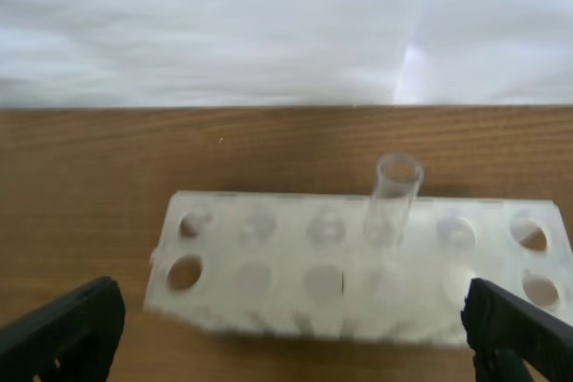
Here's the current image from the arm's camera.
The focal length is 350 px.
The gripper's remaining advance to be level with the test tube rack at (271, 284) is 0.04 m.
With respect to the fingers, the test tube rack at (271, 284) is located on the left.
